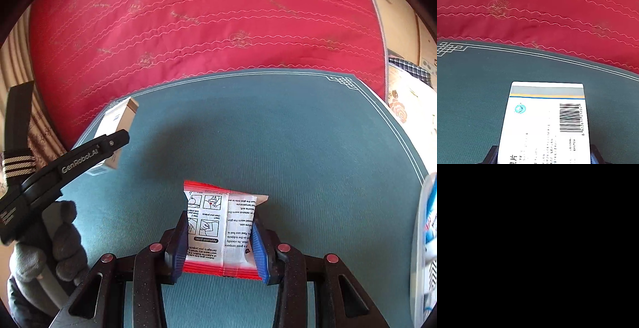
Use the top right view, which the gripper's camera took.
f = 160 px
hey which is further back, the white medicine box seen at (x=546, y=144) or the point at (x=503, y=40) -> point at (x=503, y=40)
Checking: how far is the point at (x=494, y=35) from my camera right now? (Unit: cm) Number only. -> 47.3
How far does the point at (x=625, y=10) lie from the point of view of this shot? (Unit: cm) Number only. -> 45.7
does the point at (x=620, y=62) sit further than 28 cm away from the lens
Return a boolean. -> True
